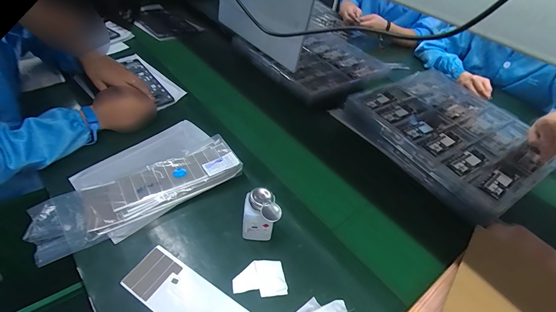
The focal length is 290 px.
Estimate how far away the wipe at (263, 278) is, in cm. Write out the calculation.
Opposite edges: (232, 280), (286, 280)
True size: about 9.2 cm
Size in pixels = 286 - 232 = 54 px
Distance = focal length * true size / size in pixels = 290 * 9.2 / 54 = 49.4 cm
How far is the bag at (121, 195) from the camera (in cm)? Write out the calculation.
Opposite edges: (26, 241), (239, 159)
True size: about 45.2 cm
Size in pixels = sqrt((239 - 26)^2 + (241 - 159)^2) = 228 px
Distance = focal length * true size / size in pixels = 290 * 45.2 / 228 = 57.5 cm
